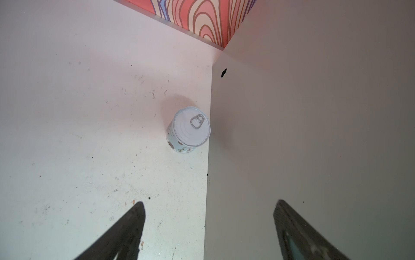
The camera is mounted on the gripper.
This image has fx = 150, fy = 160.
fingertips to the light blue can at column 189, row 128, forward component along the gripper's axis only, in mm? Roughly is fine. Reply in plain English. The remaining forward travel before the fingers are even with the light blue can at column 189, row 128 is 178 millimetres.
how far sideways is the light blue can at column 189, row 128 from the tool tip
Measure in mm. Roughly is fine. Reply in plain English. The side offset from the fingertips to the light blue can at column 189, row 128 works out to 32 millimetres left.
